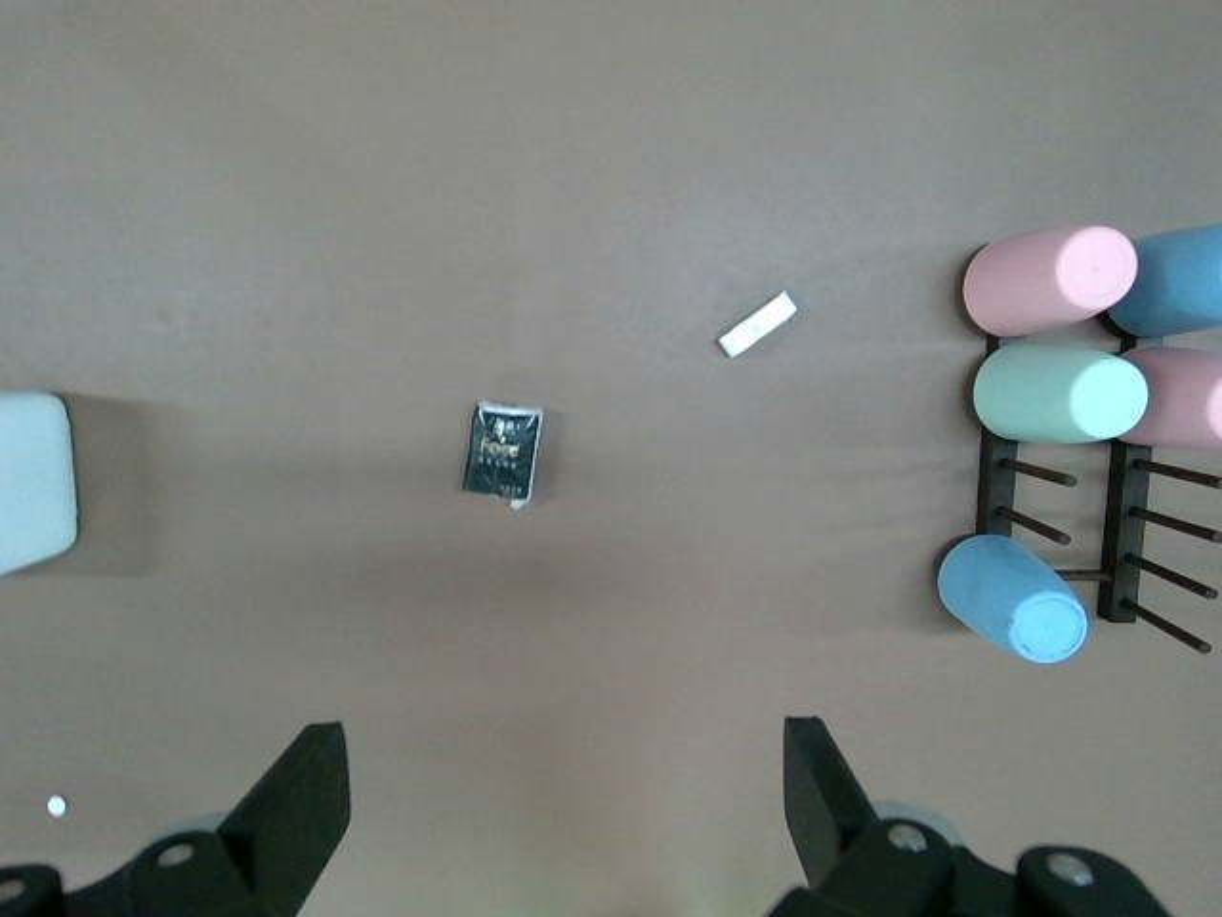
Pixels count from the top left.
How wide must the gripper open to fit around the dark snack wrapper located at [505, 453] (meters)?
0.055
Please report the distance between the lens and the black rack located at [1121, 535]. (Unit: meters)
0.598
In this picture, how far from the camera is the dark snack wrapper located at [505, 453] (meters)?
0.599
